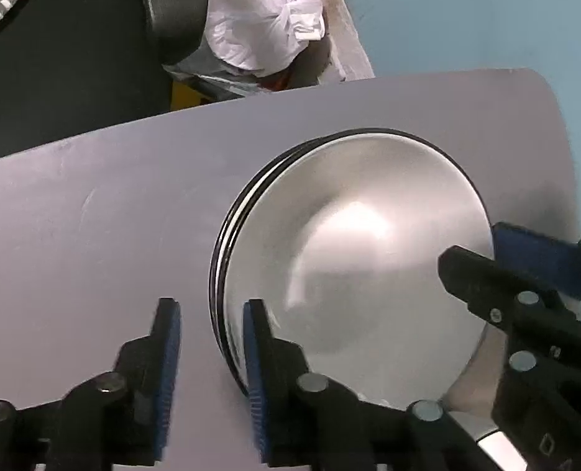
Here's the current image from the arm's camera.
distance camera the surface at column 389, row 228
Report lengths in inches. No need to be exact. Format: JSON
=> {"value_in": 6}
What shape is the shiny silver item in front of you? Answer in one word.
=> Round
depth from camera for the surface at column 231, row 393
Report lengths in inches. No need to be exact. Format: JSON
=> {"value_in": 7}
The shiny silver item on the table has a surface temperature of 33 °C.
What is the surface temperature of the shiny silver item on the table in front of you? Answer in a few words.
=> 33 °C
Distance from the surface at column 210, row 144 to the spot at column 5, row 54? Report lengths in inches. No need to be exact. Format: JSON
=> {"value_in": 14}
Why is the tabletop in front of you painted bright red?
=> It's grey, not bright red.
Do you think the spot at column 5, row 54 or the surface at column 214, row 367 is closer to the camera? Format: JSON
=> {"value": "surface at column 214, row 367"}
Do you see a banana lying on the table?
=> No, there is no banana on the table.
